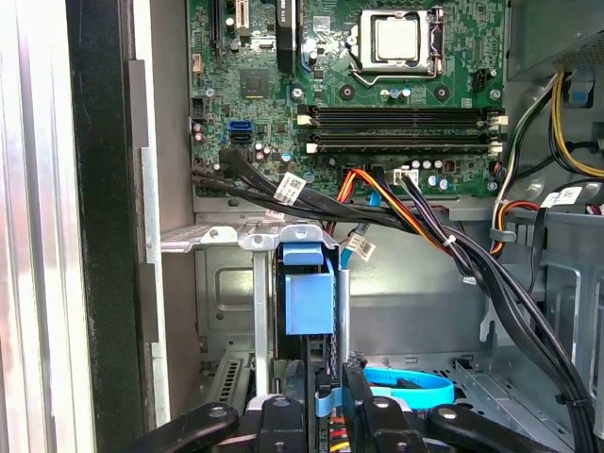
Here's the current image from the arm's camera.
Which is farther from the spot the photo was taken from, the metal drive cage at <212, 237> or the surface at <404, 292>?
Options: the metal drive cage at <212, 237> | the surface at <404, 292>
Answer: the surface at <404, 292>
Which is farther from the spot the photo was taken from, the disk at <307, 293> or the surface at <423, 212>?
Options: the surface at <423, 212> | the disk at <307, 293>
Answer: the surface at <423, 212>
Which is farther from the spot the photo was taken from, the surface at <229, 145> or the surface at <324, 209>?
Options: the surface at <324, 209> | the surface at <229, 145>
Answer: the surface at <229, 145>
